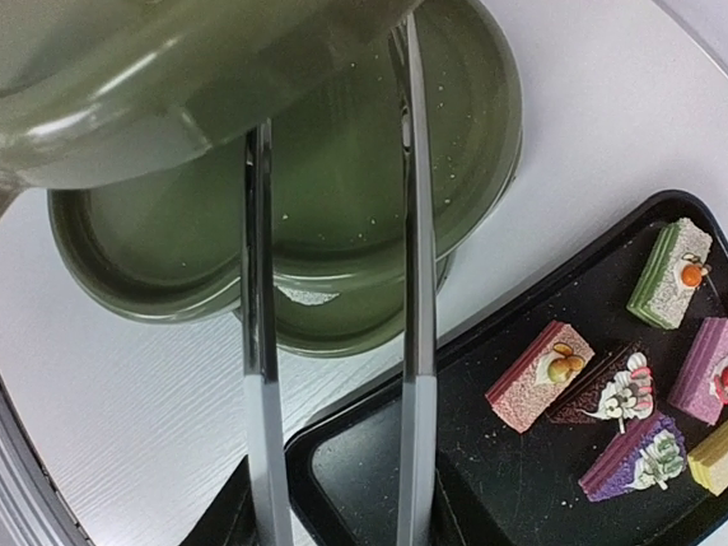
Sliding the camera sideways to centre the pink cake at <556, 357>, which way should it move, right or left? Right
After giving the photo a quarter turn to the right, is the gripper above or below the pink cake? Above
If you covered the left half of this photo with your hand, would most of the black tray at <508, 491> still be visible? Yes
